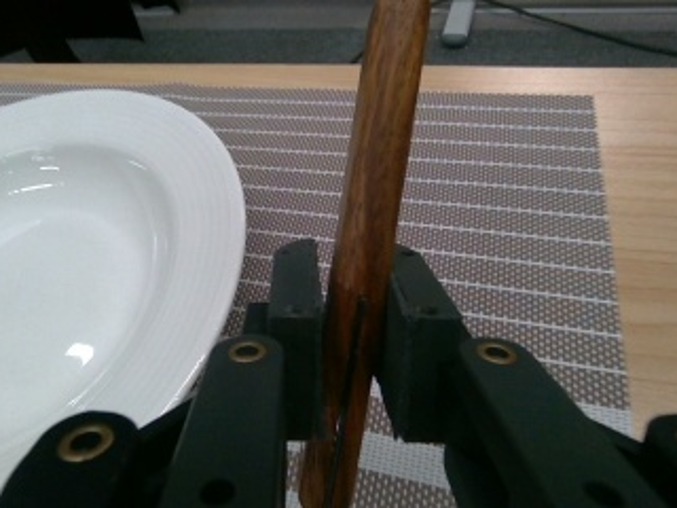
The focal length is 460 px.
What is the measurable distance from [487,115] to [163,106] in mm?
153

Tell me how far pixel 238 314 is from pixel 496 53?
4.533ft

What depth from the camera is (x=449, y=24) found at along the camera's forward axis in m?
1.361

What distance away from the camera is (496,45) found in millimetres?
1353

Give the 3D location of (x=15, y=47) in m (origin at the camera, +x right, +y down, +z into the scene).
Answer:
(-0.932, -0.597, 1.251)

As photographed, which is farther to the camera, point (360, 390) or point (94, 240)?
point (94, 240)

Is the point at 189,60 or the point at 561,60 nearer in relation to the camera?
the point at 561,60

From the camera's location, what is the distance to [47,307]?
181 millimetres

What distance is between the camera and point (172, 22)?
1675 mm

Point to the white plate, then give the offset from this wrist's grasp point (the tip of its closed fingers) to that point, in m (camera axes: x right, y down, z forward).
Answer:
(37,278), offset (-0.132, 0.004, 0.078)

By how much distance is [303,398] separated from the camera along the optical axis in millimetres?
78

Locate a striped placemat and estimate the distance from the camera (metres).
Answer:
[493,172], 0.206 metres

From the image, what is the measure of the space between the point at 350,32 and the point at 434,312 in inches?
61.66

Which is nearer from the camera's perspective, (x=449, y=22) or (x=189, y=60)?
(x=449, y=22)

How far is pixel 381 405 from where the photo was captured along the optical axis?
0.480 feet

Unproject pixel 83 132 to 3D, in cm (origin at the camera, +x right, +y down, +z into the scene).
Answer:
(-12.2, -5.8, 21.1)

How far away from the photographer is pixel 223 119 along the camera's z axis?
25.1 centimetres

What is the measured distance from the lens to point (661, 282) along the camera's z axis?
168 mm

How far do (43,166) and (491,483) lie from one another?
0.768 feet
